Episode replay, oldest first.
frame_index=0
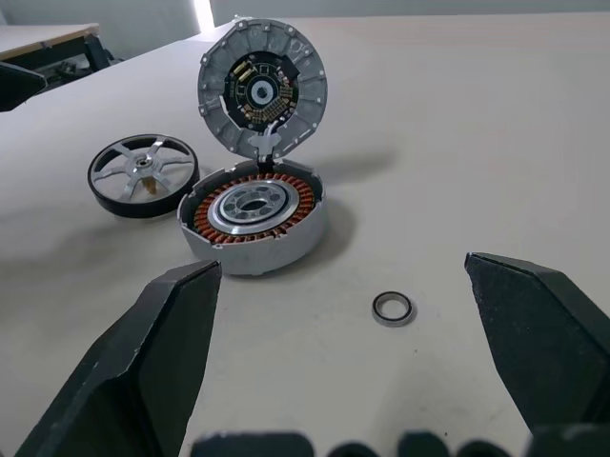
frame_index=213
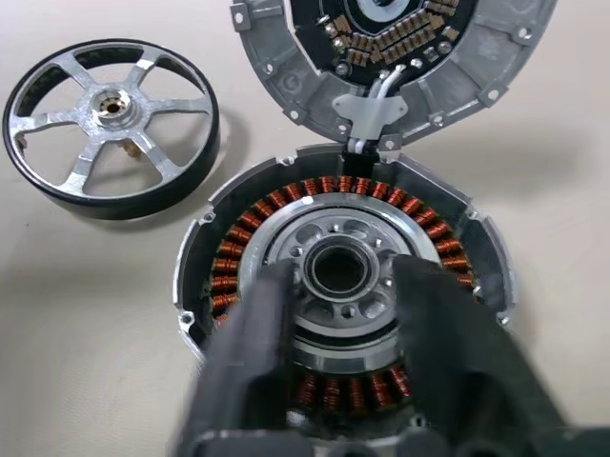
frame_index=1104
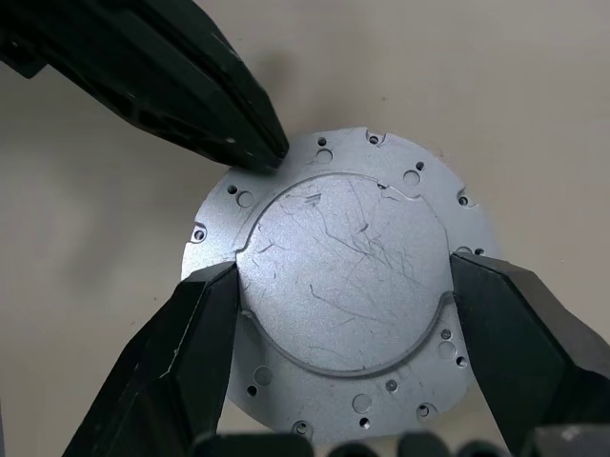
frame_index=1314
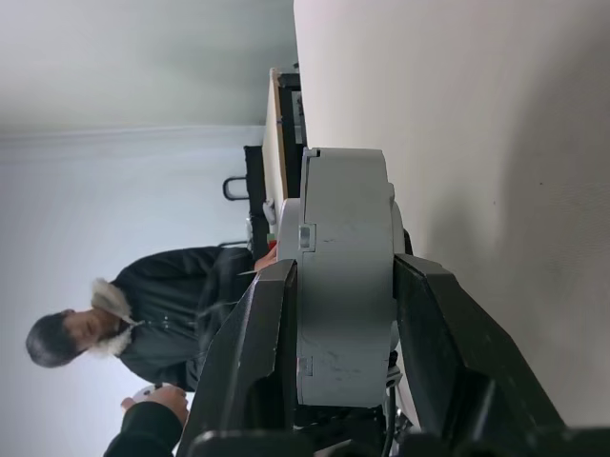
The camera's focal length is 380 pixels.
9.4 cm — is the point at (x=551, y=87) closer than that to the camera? no
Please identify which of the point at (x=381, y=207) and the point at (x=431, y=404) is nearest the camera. Going with the point at (x=431, y=404).
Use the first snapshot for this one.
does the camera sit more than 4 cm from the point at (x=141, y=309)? yes
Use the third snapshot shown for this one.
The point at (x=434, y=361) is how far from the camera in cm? Roughly 9.5 cm from the viewpoint.
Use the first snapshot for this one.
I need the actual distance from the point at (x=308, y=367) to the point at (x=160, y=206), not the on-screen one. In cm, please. It comes to 16.7 cm.
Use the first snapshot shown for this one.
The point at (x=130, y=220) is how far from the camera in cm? The depth is 28.2 cm.
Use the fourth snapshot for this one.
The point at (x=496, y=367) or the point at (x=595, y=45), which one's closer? The closer one is the point at (x=496, y=367).
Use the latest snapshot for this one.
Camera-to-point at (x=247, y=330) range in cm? Approximately 6.7 cm.
